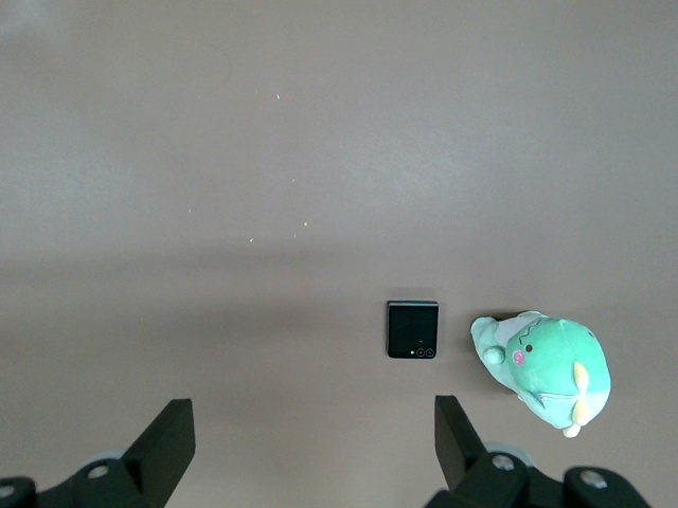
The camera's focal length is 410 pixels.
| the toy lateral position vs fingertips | right by 8.9 inches |
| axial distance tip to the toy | 10.1 inches |
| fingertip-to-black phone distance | 17.2 inches |
